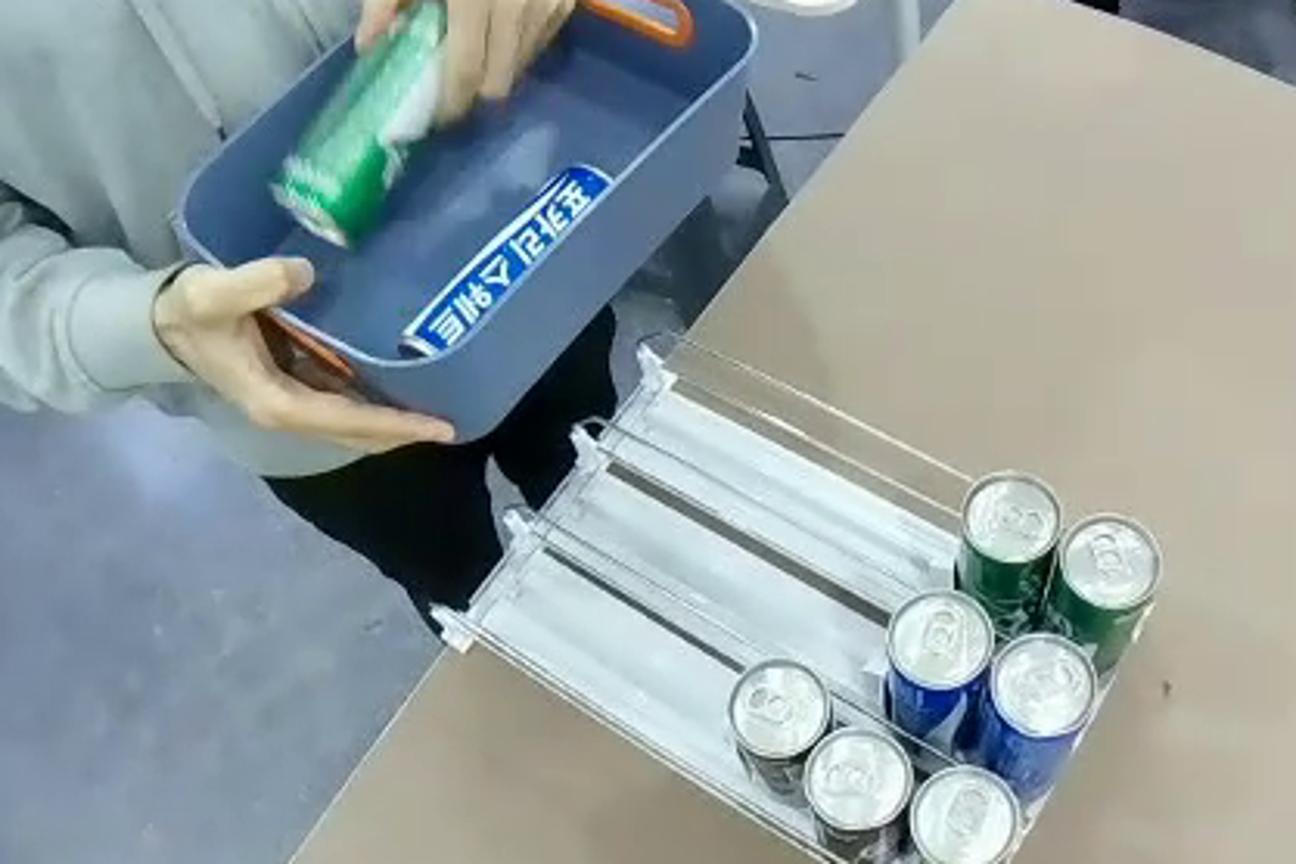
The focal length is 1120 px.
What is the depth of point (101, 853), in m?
1.666
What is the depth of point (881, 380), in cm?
75.7
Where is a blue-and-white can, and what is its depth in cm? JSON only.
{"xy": [1039, 703], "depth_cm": 50.5}
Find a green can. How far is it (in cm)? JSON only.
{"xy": [340, 175], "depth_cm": 51.2}
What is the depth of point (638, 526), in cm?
73.5
